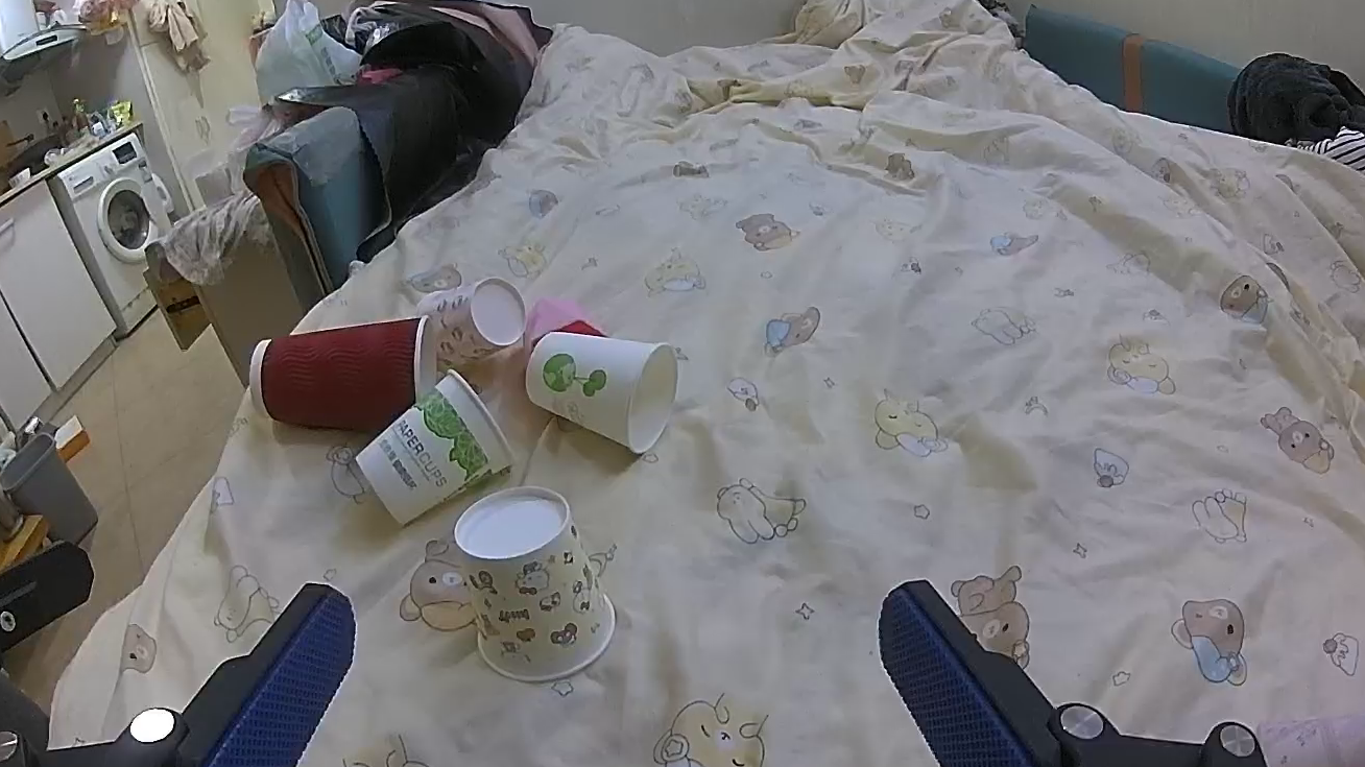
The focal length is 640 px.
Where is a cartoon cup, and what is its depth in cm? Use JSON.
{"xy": [546, 614], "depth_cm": 27.2}
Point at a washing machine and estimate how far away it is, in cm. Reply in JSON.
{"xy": [111, 199], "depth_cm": 206.5}
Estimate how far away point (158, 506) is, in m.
1.247
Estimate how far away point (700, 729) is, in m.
0.252
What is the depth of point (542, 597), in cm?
26.9
